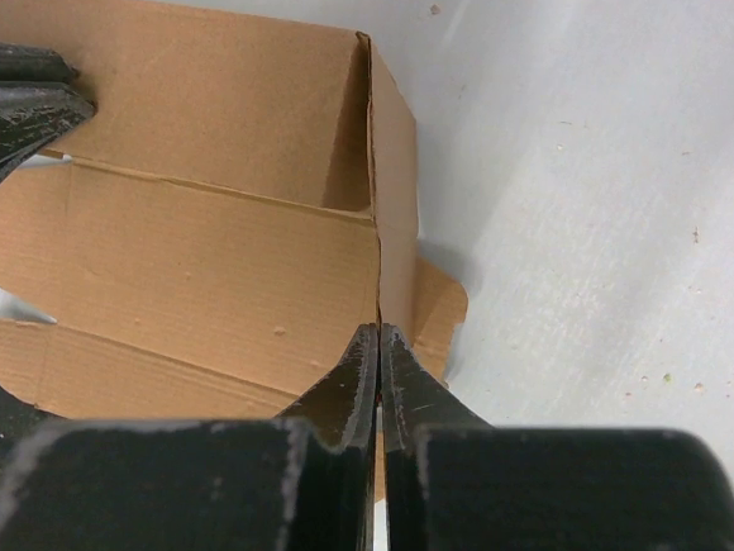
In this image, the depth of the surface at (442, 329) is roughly 227 millimeters.
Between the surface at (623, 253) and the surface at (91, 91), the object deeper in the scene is the surface at (623, 253).
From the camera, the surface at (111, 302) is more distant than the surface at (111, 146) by 97 millimeters.
